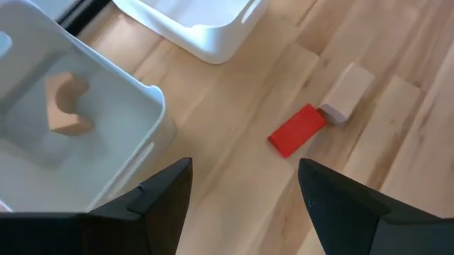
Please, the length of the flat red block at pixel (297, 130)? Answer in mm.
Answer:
67
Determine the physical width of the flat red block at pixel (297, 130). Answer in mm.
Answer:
30
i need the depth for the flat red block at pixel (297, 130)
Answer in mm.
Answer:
251
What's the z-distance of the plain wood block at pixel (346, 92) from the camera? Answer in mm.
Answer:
245
